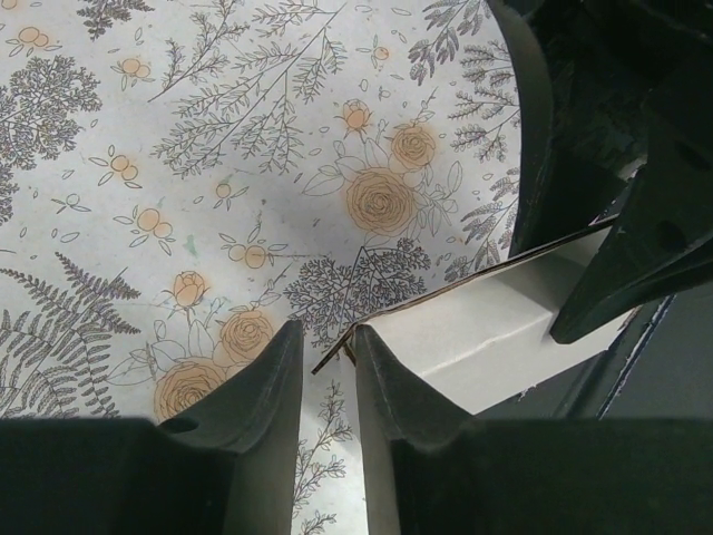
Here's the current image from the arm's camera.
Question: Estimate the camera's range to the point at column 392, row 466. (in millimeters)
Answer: 67

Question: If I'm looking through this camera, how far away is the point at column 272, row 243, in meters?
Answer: 0.263

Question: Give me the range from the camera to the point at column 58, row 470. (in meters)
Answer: 0.031

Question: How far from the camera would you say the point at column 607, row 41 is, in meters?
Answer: 0.117

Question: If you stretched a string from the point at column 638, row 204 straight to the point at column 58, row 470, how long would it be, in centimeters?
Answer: 12.5

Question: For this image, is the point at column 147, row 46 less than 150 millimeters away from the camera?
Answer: No.

